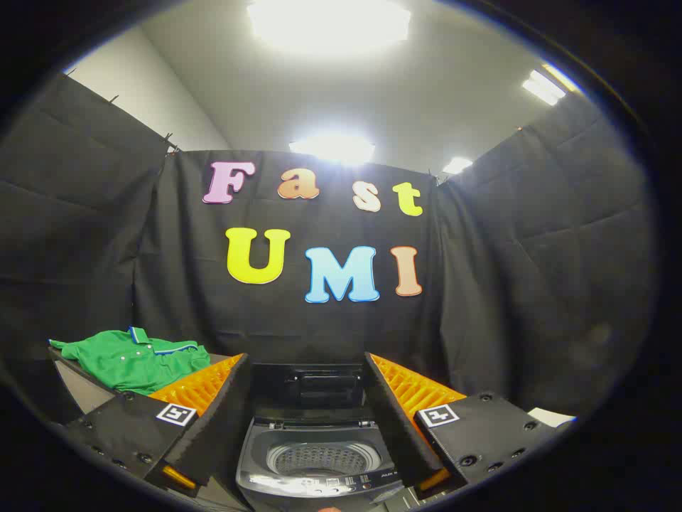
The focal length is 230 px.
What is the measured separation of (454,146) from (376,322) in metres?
2.758

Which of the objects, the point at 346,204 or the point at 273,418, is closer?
the point at 273,418

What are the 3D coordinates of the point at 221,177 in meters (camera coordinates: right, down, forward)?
(-0.679, -0.537, 1.155)

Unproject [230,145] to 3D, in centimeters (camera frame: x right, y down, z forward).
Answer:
(-142.7, -174.5, 255.3)

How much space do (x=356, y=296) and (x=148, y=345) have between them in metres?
0.933

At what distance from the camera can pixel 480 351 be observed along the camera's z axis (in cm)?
85.2

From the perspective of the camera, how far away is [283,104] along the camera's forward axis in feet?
6.254

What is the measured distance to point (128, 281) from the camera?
0.746m

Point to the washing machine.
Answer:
[317,455]

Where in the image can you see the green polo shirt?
(132, 359)

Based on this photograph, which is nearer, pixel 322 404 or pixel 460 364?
pixel 322 404

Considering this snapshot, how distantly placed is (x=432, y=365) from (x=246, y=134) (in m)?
3.234

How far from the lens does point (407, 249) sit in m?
1.270

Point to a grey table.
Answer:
(83, 390)

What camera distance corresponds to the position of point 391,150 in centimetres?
277.7

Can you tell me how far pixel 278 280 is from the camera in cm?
110.4

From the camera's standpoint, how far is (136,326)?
29.50 inches

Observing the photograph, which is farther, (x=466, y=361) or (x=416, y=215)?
(x=416, y=215)

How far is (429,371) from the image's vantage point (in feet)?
3.646

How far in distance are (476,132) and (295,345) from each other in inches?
120.85

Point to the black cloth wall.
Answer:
(65, 235)
